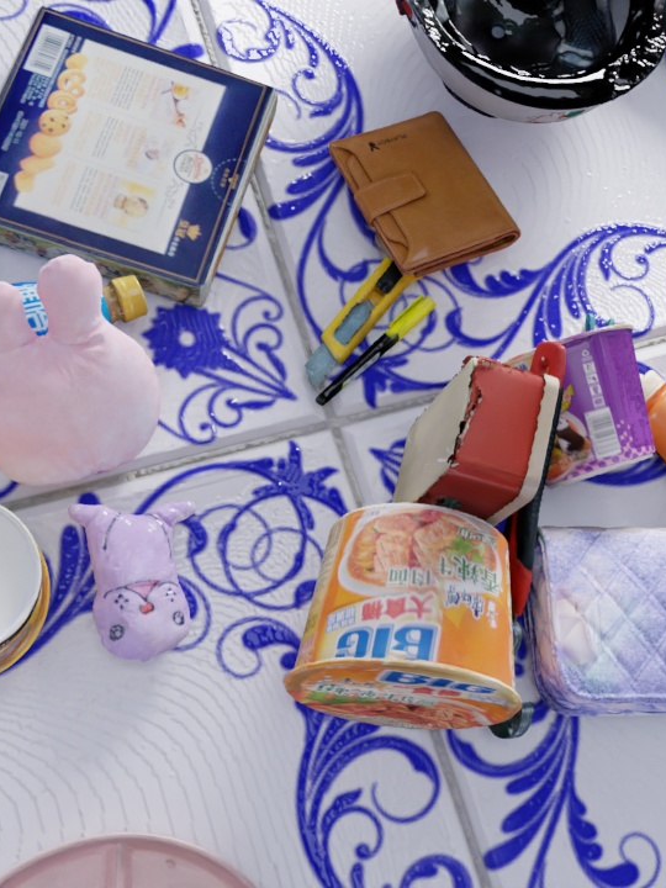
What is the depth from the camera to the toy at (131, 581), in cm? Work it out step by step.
Edge pixels: (131, 513), (131, 659)
Actual span across the line of sight: about 9.6 cm
Span in the image = 659 - 513 = 146 px
Focal length: about 1130 px
Depth = focal length * actual span / span in the image = 1130 * 9.6 / 146 = 74.3 cm
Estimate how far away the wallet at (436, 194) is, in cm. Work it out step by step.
Edge pixels: (378, 128), (465, 262)
Actual span across the line of sight: about 12.4 cm
Span in the image = sqrt((465 - 378)^2 + (262 - 128)^2) = 160 px
Depth = focal length * actual span / span in the image = 1130 * 12.4 / 160 = 87.6 cm
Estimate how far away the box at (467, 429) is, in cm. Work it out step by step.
Edge pixels: (498, 361), (462, 512)
Actual span across the line of sight: about 10.4 cm
Span in the image = sqrt((498 - 462)^2 + (512 - 361)^2) = 155 px
Depth = focal length * actual span / span in the image = 1130 * 10.4 / 155 = 75.8 cm
